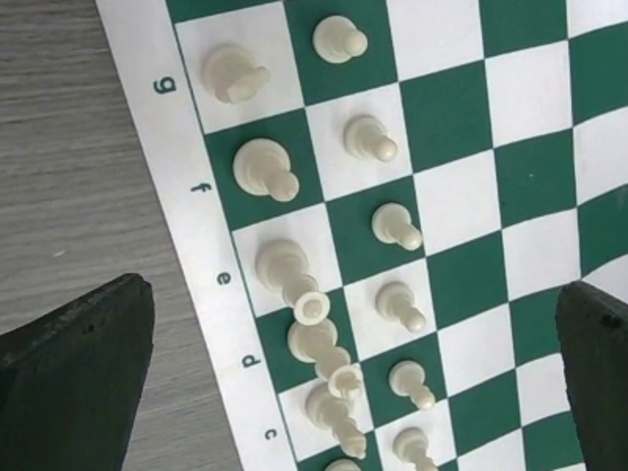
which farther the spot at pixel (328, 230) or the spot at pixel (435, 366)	The spot at pixel (435, 366).
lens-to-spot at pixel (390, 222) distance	26.0 centimeters.
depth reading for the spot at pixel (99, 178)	22.6 centimeters.
